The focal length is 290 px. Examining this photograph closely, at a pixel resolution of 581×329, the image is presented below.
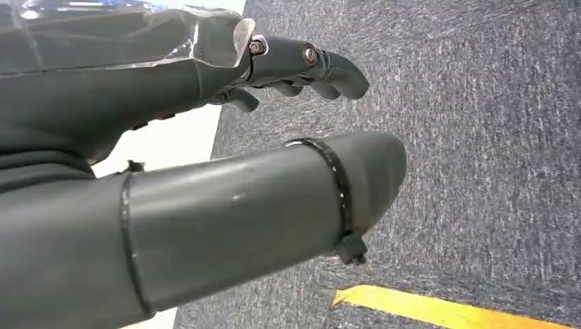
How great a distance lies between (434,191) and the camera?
534 millimetres

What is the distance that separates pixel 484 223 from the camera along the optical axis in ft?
1.548

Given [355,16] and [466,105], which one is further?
[355,16]

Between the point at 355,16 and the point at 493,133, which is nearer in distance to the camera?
the point at 493,133

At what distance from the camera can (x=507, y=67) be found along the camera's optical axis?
1.642ft

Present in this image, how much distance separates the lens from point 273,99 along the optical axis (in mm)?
899

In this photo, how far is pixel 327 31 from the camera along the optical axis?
31.54 inches

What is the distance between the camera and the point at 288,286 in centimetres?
69.8

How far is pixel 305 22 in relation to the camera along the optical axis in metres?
0.865

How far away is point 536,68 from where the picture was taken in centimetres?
47.3

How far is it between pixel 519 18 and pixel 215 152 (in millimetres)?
896

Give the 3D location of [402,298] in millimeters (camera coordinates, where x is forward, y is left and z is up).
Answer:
(527, -193, -239)

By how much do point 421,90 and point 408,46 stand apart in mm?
113

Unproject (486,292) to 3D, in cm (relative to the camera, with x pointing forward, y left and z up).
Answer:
(44.8, -29.4, -19.5)

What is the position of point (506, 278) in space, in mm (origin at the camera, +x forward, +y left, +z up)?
(435, -317, -169)

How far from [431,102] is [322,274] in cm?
42.7

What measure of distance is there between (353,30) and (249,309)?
764 mm

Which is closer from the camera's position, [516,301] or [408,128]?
[516,301]

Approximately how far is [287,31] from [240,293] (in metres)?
0.779

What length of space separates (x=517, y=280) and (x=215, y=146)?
0.916 meters

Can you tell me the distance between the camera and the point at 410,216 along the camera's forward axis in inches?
21.83
